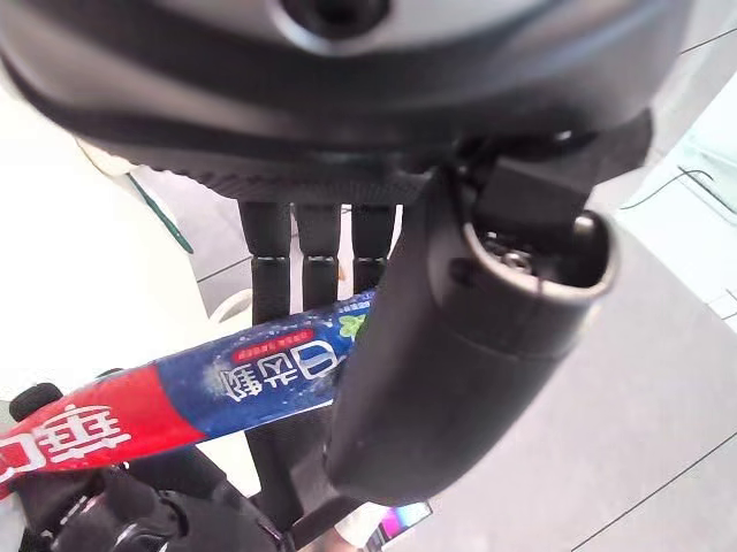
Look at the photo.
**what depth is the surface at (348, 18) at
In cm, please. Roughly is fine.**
That's 4 centimetres.

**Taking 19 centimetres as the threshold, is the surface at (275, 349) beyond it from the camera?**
No

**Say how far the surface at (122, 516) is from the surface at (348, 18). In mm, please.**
184 millimetres or so.

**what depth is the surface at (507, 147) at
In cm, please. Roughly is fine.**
About 5 centimetres.

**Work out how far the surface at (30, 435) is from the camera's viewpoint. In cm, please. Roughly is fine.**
Close to 13 centimetres.

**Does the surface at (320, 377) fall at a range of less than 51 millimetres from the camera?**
No

